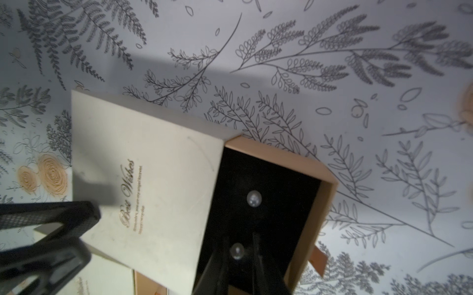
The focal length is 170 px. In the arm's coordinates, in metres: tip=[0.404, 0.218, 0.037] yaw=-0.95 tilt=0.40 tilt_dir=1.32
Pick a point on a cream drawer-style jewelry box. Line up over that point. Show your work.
Cream drawer-style jewelry box: at (168, 170)
Going straight down, the gripper lands at: (248, 219)
Error right in the picture ≈ -0.035 m
Error up in the picture ≈ 0.041 m
Picture right, in the arm's axes = (cos(yaw), sin(yaw)) = (cos(-0.95), sin(-0.95)) = (0.582, -0.813)
Picture up, in the arm's axes = (-sin(yaw), cos(yaw)) = (0.813, 0.582)
Move = error right × picture right + error up × picture up = -0.035 × (0.582, -0.813) + 0.041 × (0.813, 0.582) = (0.013, 0.052) m
Goal = tip + move = (0.404, 0.218) + (0.013, 0.052) = (0.417, 0.270) m
Length of the move = √(0.013² + 0.052²) = 0.054 m
Lined up to begin with (within 0.02 m)? 0.054 ≥ 0.02, so no
